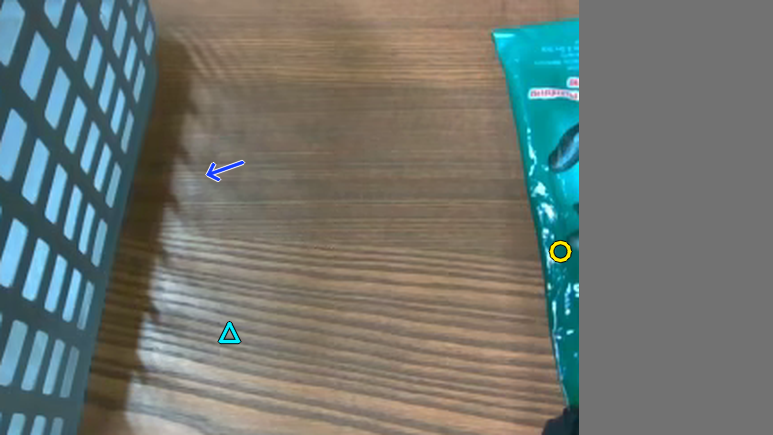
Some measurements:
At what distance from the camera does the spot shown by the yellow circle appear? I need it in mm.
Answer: Approx. 333 millimeters
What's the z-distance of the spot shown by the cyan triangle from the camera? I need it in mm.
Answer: Approx. 356 millimeters
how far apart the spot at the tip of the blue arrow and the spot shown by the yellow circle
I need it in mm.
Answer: Approx. 226 millimeters
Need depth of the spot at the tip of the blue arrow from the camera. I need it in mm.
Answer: Approx. 400 millimeters
